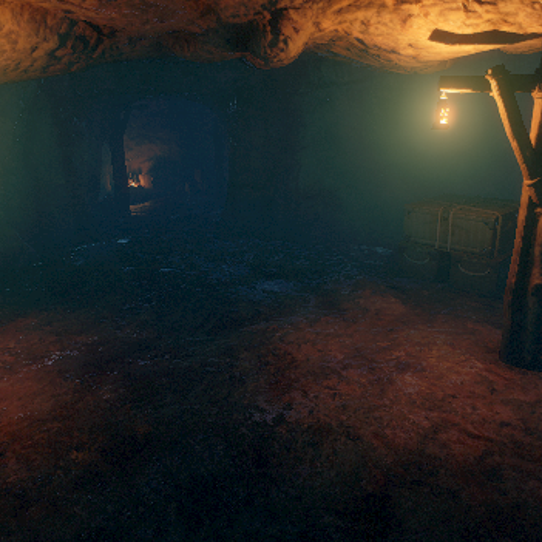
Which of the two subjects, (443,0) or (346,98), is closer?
(443,0)

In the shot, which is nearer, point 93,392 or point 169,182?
point 93,392

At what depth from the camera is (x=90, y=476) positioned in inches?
216

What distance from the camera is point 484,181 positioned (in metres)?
14.3

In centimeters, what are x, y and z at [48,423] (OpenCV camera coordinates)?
(-291, 199, 633)

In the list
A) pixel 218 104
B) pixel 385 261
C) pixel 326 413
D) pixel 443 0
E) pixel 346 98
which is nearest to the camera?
pixel 443 0

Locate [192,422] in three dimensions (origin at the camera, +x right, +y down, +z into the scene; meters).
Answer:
(-1.02, 1.93, 6.33)

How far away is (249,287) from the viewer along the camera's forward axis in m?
11.1

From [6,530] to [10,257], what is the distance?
954cm

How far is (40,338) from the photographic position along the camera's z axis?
8697mm

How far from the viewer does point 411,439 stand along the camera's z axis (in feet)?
20.1

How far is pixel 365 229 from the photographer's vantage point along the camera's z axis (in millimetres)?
14829

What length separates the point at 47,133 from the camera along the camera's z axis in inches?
562

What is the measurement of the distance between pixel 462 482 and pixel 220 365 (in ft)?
11.8

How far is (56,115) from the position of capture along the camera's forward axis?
46.6ft

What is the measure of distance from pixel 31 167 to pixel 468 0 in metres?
13.2

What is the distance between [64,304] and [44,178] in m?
6.13

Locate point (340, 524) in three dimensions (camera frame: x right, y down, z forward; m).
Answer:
(0.66, 2.45, 4.88)

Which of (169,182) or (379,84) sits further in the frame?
(169,182)

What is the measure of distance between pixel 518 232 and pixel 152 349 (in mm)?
5957

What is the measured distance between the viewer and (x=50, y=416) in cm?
647

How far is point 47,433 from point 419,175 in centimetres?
1235

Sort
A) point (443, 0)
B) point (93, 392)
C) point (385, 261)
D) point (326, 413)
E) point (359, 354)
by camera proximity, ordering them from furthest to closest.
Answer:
point (385, 261) → point (359, 354) → point (93, 392) → point (326, 413) → point (443, 0)
